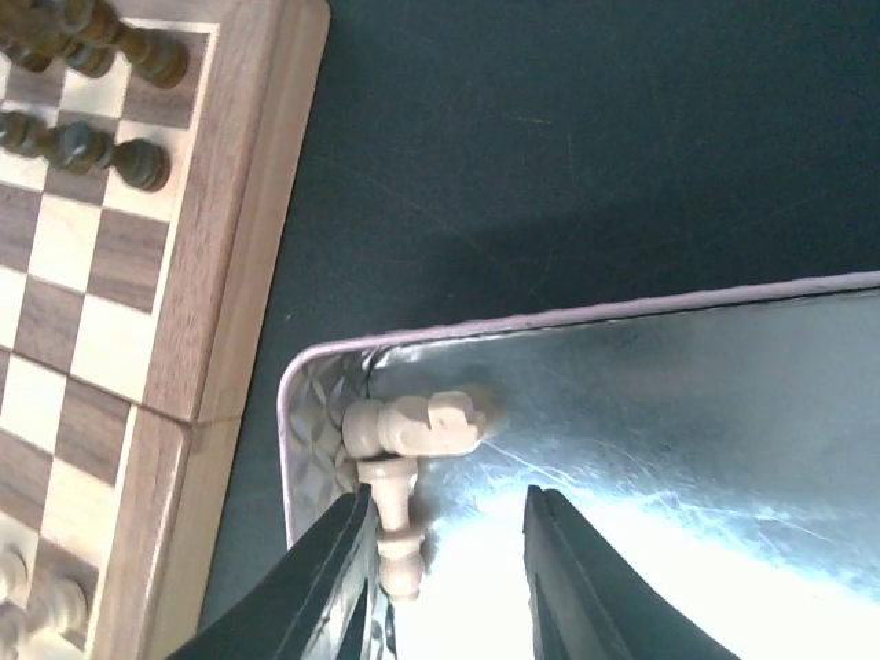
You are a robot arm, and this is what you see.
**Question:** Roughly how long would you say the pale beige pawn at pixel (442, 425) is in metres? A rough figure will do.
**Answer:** ~0.04 m

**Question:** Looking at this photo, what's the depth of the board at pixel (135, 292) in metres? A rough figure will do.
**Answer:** ~0.17 m

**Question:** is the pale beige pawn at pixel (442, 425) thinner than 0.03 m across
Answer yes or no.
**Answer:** yes

